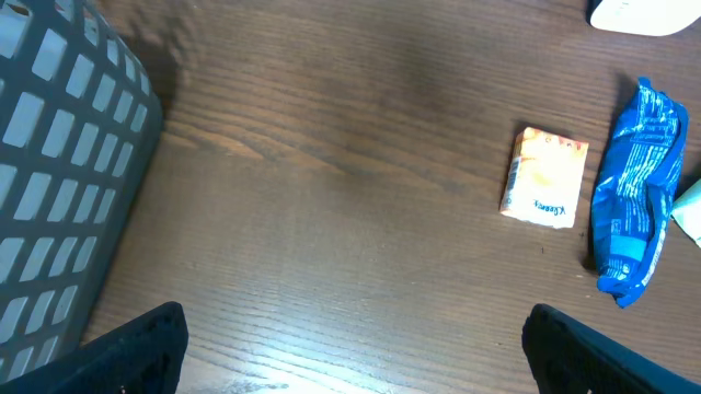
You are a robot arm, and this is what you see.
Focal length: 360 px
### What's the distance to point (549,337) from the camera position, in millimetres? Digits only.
84

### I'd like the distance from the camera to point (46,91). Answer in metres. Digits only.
0.181

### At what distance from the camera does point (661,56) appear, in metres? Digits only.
0.340

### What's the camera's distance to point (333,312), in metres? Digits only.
0.306

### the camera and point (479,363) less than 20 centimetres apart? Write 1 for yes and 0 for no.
0

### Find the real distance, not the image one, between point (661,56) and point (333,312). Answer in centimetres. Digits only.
39.4

